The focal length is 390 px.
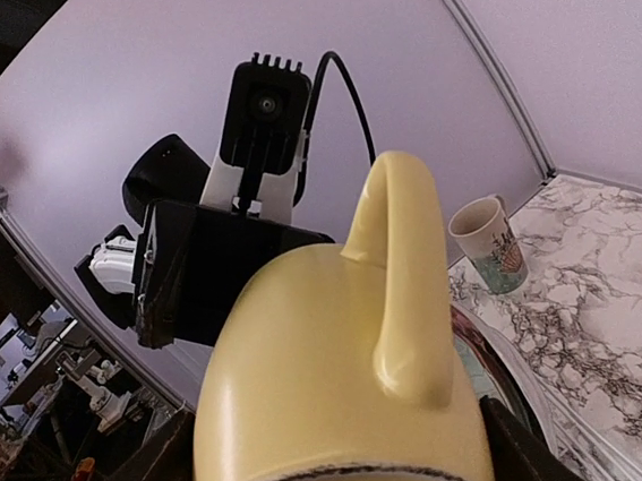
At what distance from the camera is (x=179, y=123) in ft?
2.23

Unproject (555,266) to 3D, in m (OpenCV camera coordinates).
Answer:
(0.374, 0.043, 0.546)

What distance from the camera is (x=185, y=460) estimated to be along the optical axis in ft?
0.28

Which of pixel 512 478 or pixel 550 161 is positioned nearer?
pixel 512 478

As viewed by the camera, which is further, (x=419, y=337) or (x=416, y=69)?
(x=416, y=69)

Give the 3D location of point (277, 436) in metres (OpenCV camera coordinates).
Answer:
(-0.007, 0.033, 0.059)

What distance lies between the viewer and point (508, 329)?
0.52 metres

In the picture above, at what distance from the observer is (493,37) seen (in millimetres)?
662

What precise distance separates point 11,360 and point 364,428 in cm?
339.5

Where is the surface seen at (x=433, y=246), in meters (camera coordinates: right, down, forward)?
(0.024, 0.001, 0.081)

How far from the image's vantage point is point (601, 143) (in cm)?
56.8

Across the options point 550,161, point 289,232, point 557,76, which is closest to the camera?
point 289,232

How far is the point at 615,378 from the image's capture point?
338 millimetres

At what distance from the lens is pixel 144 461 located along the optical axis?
7.2cm

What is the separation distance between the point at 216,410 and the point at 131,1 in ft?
2.62

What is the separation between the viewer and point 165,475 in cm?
7.6

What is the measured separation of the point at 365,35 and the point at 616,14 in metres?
0.46

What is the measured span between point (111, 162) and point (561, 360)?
0.82 metres

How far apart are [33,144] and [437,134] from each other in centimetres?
84.2

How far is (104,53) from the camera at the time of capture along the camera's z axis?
61.7cm

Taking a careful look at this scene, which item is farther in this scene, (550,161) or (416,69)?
(550,161)

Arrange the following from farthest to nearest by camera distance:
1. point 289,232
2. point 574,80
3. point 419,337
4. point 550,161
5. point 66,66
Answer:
point 550,161 → point 66,66 → point 574,80 → point 289,232 → point 419,337

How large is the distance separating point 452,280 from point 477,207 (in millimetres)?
177
